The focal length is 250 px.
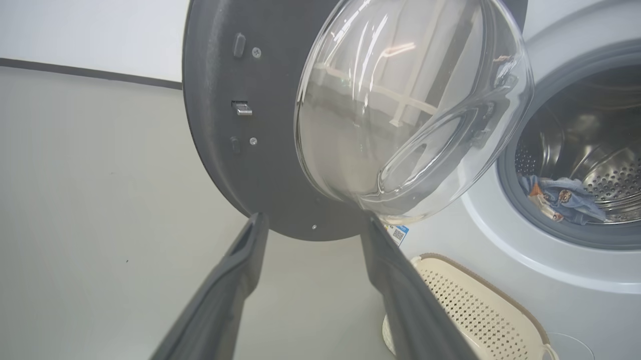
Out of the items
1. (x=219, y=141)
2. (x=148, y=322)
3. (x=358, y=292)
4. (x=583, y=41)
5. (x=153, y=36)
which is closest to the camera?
(x=219, y=141)

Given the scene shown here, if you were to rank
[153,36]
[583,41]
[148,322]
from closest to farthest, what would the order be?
[583,41], [148,322], [153,36]

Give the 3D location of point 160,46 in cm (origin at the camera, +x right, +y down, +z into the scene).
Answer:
(-75.6, -59.9, 111.9)

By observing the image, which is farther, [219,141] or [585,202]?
[585,202]

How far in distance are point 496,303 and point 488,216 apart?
0.601 ft

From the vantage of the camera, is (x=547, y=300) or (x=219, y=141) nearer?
(x=219, y=141)

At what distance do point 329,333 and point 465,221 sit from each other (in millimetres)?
355

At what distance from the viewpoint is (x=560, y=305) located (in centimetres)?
43.3

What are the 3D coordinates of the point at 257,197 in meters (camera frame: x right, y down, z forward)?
(-0.060, 0.023, 0.230)

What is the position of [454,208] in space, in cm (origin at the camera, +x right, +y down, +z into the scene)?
(27.9, 7.4, 50.4)

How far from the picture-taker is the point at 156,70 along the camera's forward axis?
1.17 meters

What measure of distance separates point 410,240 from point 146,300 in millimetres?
579

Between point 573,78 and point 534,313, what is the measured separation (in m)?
0.44

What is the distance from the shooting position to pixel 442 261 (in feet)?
1.75

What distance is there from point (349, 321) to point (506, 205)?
389 millimetres

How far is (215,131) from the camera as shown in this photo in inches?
7.11

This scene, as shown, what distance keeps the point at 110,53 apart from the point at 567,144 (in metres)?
1.78

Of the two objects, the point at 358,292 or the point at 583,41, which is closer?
the point at 583,41

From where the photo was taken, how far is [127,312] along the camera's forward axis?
425 mm

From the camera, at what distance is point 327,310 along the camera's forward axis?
0.51 metres

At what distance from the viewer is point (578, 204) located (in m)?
0.43

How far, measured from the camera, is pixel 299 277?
0.56 meters

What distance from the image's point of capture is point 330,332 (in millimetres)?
476
